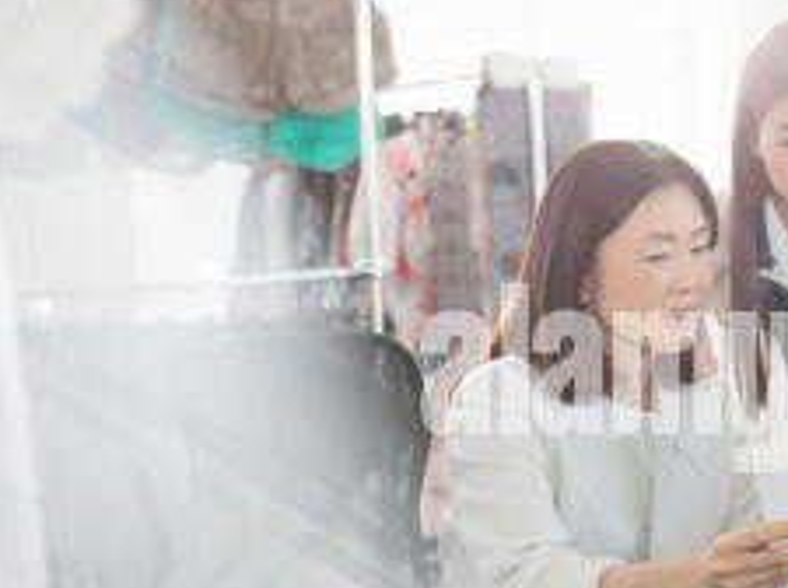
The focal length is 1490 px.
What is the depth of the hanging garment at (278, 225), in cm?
327.1
